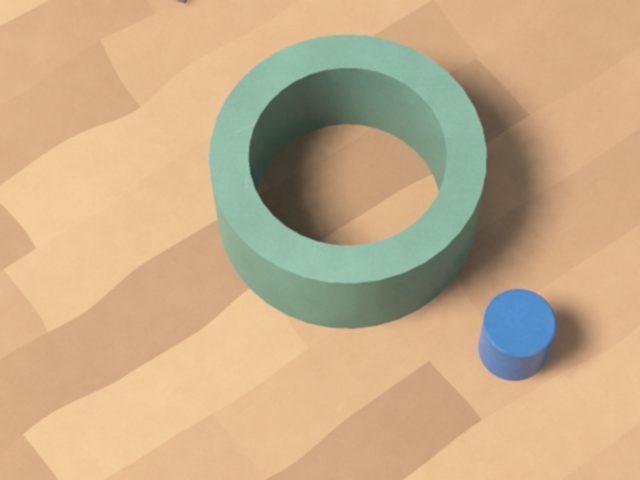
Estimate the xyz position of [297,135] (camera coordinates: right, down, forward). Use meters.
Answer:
(-0.009, -0.043, 0.705)

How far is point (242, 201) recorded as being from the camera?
642 millimetres

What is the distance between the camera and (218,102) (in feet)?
2.342

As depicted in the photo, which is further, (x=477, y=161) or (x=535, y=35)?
(x=535, y=35)

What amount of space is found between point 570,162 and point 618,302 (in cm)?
6.4

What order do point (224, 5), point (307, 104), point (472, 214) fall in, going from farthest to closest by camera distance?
point (224, 5) > point (307, 104) > point (472, 214)

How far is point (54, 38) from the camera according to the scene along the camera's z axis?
727 mm

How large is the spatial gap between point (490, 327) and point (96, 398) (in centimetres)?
15.6

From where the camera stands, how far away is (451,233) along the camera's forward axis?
2.086ft

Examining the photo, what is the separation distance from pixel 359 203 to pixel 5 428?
16.8 centimetres

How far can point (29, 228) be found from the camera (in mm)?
692

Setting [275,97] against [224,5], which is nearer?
[275,97]

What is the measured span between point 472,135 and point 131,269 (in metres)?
0.148

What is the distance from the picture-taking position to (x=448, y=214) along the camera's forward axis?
63.9cm

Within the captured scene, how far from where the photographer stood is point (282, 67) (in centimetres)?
66.5

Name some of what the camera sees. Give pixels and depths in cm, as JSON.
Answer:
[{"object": "cylinder", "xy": [516, 334], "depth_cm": 63.9}]

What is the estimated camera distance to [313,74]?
0.665 metres

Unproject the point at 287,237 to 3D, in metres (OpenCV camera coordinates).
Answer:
(-0.012, -0.001, 0.636)
